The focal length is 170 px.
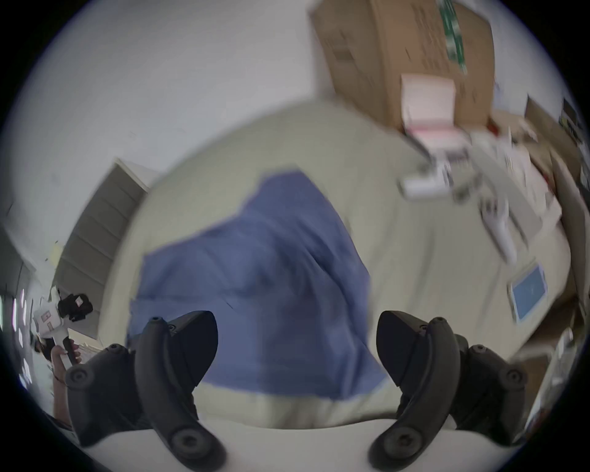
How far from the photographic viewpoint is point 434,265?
0.227 m

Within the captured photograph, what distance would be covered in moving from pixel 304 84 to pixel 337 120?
0.459m

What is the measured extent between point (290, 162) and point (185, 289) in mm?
445

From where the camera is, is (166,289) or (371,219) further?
(166,289)

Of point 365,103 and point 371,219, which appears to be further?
point 365,103

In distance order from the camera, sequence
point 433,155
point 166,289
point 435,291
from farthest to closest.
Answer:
point 166,289, point 433,155, point 435,291

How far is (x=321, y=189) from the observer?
0.385 m

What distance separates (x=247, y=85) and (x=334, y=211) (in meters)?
0.917

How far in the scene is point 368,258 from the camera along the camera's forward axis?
274 millimetres

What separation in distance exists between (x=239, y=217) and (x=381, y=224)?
317 millimetres

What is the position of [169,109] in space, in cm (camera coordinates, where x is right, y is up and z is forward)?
(-75.2, 75.9, 67.7)

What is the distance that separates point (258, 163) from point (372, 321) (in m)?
0.538

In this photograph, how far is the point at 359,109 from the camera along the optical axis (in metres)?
0.568

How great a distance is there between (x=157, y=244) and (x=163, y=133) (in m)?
0.814

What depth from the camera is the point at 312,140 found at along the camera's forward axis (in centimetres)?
51.2

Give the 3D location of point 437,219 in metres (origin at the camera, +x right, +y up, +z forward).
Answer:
(0.271, 0.031, 0.260)

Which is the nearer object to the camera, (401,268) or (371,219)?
(401,268)

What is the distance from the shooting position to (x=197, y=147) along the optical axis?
3.081ft

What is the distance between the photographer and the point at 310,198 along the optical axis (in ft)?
1.196

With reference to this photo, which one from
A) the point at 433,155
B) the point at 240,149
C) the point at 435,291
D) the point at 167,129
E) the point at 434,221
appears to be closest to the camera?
the point at 435,291

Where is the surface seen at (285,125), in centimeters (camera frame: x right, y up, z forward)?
(-4.2, 48.0, 65.9)

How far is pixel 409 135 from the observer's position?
0.395m

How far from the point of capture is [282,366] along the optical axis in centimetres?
22.1
